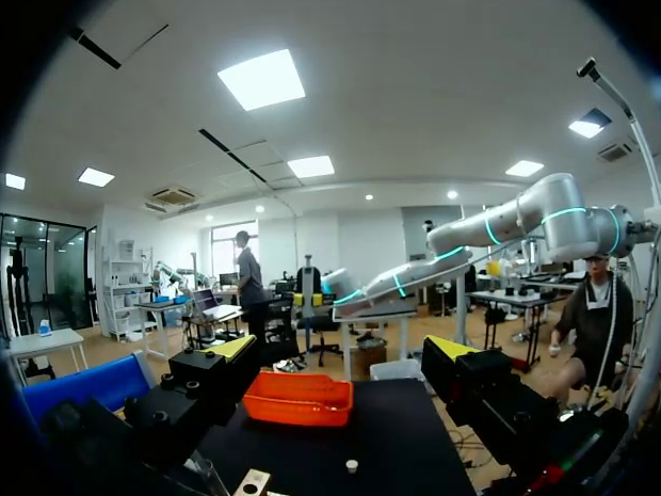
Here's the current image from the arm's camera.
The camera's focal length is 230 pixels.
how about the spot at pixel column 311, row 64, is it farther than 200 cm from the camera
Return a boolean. false
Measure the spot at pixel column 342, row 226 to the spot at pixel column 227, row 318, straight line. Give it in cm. I'd say 392.0 cm.
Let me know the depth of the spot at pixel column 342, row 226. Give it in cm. That's 541.9 cm.
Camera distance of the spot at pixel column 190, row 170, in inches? Close to 104.3 in.
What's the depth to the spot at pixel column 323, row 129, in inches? 89.4 in.
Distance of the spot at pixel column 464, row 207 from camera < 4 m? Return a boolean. false
